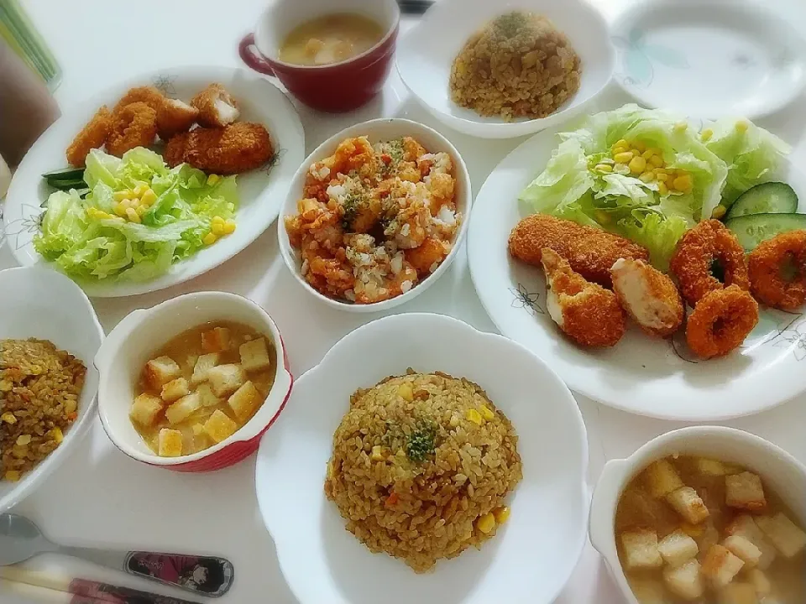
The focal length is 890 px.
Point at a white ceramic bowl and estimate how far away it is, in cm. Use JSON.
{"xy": [143, 347], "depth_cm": 56.7}
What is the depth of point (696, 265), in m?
0.571
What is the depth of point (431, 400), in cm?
52.6
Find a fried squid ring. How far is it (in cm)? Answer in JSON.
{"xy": [708, 261], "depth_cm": 57.3}
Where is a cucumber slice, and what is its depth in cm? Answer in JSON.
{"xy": [765, 200], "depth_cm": 59.7}
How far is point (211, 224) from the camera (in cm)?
64.3
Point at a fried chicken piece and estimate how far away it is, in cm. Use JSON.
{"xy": [573, 246], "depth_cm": 59.7}
